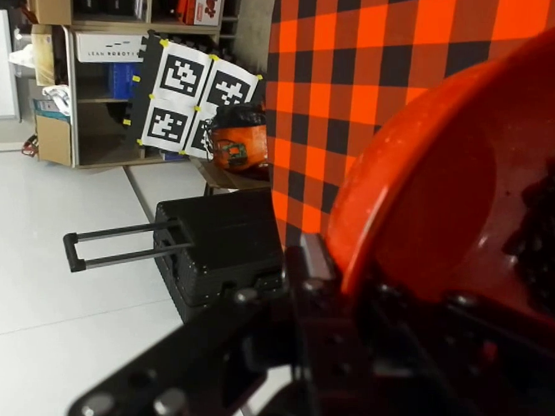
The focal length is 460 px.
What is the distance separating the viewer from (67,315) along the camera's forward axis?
5.636ft

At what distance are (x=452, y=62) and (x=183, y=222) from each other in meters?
1.486

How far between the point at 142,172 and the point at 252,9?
115.4 centimetres

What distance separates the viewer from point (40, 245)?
202.1 cm

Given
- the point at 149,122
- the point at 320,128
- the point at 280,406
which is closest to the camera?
the point at 280,406

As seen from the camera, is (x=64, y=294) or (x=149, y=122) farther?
(x=149, y=122)

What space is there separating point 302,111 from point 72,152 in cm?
221.4

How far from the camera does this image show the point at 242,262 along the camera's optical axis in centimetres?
170.3

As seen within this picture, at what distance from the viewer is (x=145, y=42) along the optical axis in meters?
2.072

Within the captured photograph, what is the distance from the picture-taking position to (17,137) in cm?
274.0

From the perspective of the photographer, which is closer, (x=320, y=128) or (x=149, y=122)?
(x=320, y=128)

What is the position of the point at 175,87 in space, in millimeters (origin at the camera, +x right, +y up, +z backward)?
(-481, 569, -2133)

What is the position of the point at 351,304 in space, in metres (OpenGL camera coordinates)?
(0.020, -0.027, -0.129)

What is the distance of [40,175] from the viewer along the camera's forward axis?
8.246ft

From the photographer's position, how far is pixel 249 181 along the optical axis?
220.5cm

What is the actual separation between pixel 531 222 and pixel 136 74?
2.342 metres

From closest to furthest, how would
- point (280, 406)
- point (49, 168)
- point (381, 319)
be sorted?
point (280, 406) → point (381, 319) → point (49, 168)

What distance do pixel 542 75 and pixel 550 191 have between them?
57mm

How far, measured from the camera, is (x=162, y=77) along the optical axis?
208.7 cm

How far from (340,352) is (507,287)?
14.3 cm

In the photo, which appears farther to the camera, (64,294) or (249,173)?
(249,173)

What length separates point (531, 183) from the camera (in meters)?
0.198

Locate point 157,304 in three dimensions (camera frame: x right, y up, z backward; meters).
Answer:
(-0.501, -0.407, -1.883)
